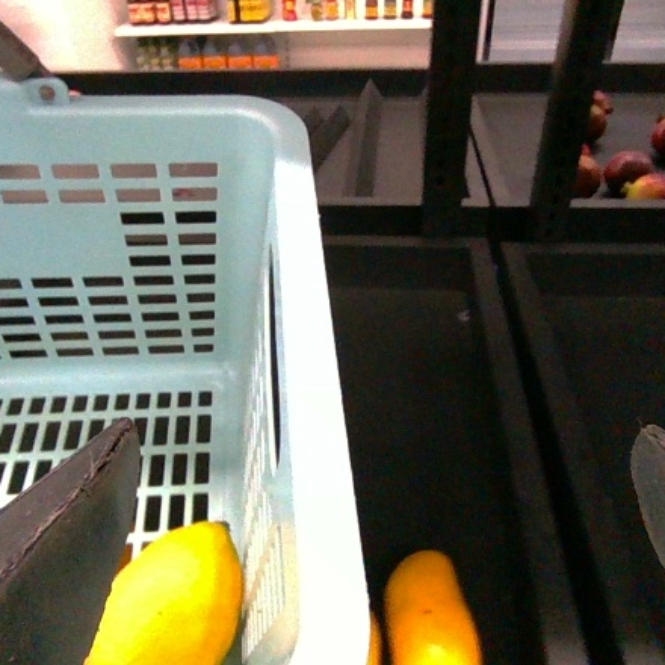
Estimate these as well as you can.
[request] What vertical offset, in the gripper frame, lies between the lemon at (173, 611) and the gripper's approach axis (millimeters)?
[reply] down by 167 mm
[request] tool tip to the basket at (74, 263), distance please
Answer in millimeters.
[reply] 293 mm
[request] Compared with the jaws, is the lemon at (173, 611) on the left or the right?
[reply] left
[request] Distance from the jaw tips to the lemon at (173, 611) along the approach axis (millimeters)?
[reply] 79 mm
